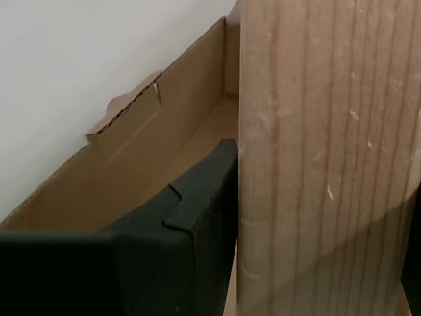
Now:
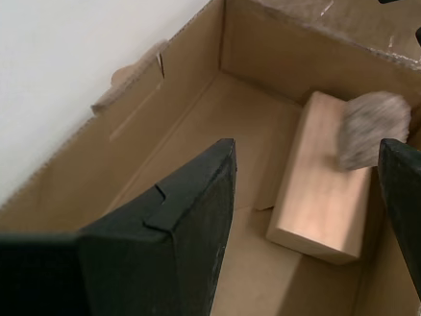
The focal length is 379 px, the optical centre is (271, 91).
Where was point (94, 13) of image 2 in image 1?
[94, 32]
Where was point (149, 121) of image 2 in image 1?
[144, 148]
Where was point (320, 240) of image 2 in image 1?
hidden
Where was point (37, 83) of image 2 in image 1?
[34, 103]
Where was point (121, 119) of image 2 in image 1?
[115, 150]
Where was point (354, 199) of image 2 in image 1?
hidden
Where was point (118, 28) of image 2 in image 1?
[118, 47]
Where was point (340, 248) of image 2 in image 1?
hidden
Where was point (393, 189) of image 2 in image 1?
on the gripper
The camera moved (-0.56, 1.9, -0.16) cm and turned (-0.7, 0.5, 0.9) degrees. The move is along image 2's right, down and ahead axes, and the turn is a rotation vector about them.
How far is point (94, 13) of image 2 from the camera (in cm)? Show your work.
In image 1: (94, 32)
Lens distortion: small
Corrected for the turn = (94, 32) rotated by (0.7, -0.5, -0.9) degrees = (89, 30)
Parallax in y = 30 - 13 = 17 px
Pixels from centre = 30 - 91 = -61 px
Depth = (focal length · move down - pixels from centre · move ahead) / parallax = (379 · 1.9 - (-61) · (-0.16)) / 17 = (720.1 - 9.76) / 17 = 710.34 / 17 = 41.8 cm
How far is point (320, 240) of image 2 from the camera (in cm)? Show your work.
In image 1: hidden, so can't triangulate
Estimated depth ≈ 25.6 cm
